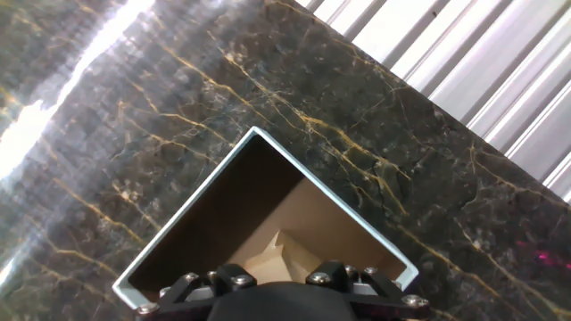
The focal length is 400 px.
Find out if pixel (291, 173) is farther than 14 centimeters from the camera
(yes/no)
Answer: Yes
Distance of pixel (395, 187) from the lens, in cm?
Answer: About 33.6 centimeters
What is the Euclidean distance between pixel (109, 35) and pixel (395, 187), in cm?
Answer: About 27.6 centimeters
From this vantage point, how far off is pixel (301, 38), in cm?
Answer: About 34.0 centimeters
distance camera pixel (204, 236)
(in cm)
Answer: About 34.0 centimeters
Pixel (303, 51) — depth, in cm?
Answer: About 34.0 centimeters
